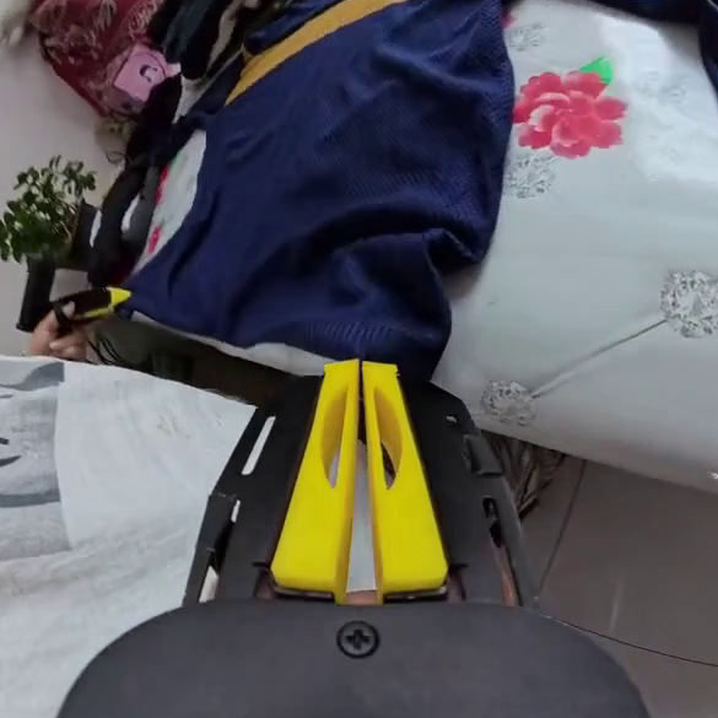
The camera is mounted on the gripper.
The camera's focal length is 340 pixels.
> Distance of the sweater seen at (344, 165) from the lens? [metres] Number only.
0.286
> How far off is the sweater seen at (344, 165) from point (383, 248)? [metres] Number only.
0.117
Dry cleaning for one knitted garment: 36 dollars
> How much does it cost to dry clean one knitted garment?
It costs 36 dollars to dry clean one knitted garment.
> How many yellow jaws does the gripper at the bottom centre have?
The gripper at the bottom centre has two yellow jaws.
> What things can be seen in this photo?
There is a navy knitted garment, a white padded surface with red flower designs, a green plant, a pile of other fabric items, a white and grey cloth, part of a hand, and black grippers with yellow tips.
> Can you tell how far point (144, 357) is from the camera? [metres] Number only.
1.557
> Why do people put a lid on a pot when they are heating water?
A lid keeps heat and steam in, so the water boils faster.
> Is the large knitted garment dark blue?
Yes, the large knitted garment is dark blue.
